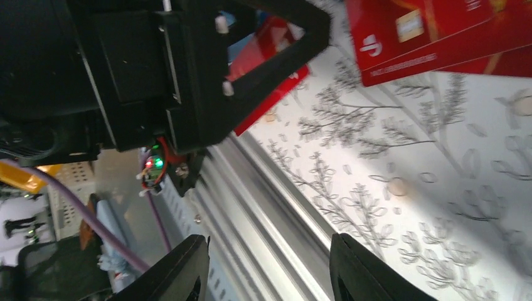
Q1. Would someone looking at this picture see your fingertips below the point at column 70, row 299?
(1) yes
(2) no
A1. 2

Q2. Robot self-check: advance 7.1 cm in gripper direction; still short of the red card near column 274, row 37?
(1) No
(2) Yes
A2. 2

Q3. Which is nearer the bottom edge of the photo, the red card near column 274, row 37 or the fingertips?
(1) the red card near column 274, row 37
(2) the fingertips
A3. 2

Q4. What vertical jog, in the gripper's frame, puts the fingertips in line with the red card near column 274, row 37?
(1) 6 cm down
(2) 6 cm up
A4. 2

